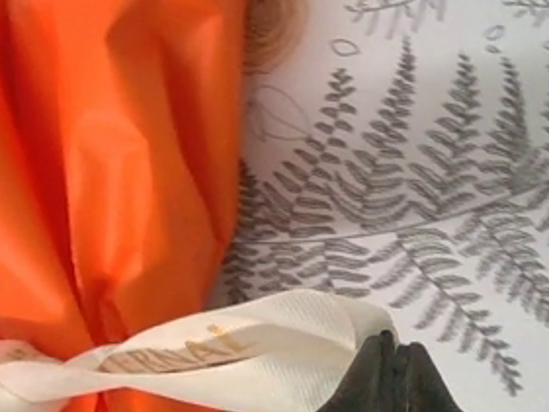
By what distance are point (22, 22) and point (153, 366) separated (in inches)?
4.04

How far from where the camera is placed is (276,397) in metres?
0.164

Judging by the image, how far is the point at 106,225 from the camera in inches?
8.25

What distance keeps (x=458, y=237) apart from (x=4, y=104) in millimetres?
128

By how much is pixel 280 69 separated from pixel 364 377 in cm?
14.2

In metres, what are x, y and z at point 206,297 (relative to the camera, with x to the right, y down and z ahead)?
(-0.020, 0.028, 0.234)

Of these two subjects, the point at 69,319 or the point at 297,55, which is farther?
the point at 297,55

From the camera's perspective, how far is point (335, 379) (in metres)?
0.160

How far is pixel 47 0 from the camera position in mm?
203

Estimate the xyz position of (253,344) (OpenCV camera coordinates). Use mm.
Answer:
(-4, 30, 166)

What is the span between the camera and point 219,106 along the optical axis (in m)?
0.222

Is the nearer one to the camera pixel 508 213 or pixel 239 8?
pixel 508 213

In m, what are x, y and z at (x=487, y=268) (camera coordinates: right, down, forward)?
(0.057, 0.017, 0.202)

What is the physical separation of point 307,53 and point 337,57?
0.011 metres

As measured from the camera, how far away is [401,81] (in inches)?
8.57

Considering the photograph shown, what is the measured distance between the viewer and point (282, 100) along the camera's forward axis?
242 millimetres

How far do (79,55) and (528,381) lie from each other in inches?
5.53

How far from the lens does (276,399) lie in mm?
164

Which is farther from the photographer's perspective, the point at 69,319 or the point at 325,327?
the point at 69,319

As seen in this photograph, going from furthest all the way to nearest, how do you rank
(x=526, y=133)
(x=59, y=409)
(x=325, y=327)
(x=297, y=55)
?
(x=297, y=55) → (x=59, y=409) → (x=526, y=133) → (x=325, y=327)

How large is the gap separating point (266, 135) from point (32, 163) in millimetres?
68

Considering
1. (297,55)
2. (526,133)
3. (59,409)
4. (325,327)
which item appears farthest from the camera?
(297,55)

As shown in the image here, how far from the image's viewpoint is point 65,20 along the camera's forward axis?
199 mm
